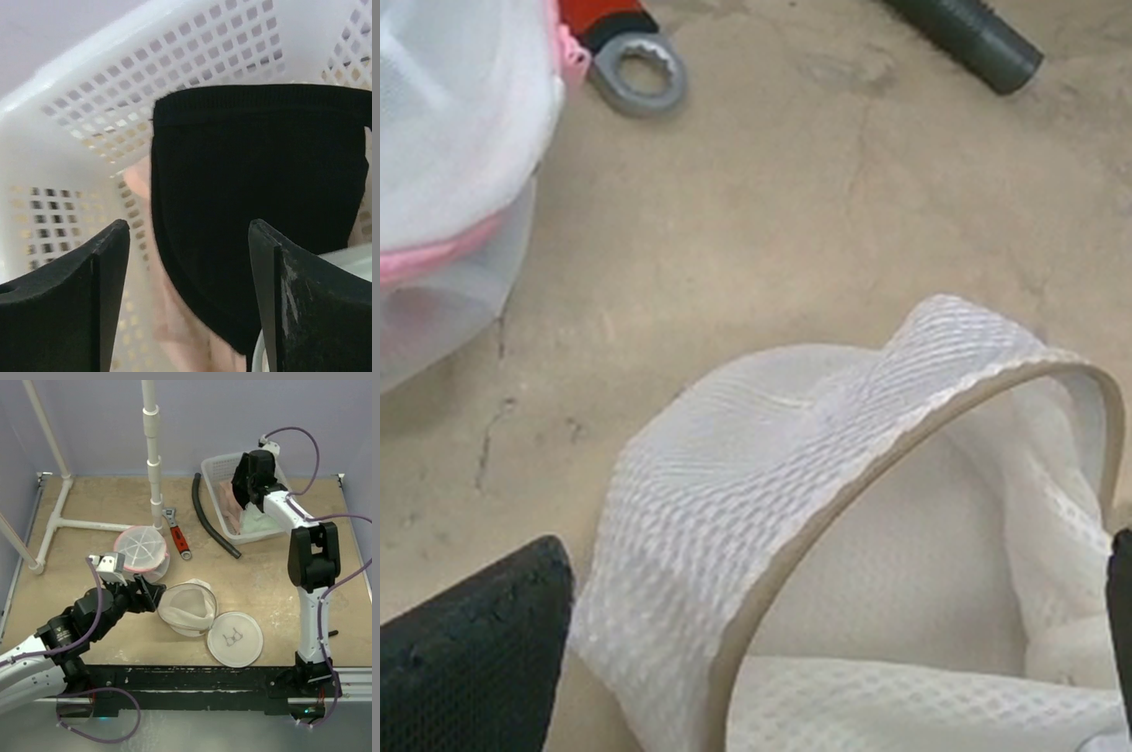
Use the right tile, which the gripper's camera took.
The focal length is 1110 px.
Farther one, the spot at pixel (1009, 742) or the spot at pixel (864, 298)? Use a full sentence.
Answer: Between the spot at pixel (864, 298) and the spot at pixel (1009, 742), the one that lies farther from the camera is the spot at pixel (864, 298).
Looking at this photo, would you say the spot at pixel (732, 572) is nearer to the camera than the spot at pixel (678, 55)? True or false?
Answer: True
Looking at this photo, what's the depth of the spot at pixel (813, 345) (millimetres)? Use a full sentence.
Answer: Measured from the camera, the spot at pixel (813, 345) is 369 millimeters away.
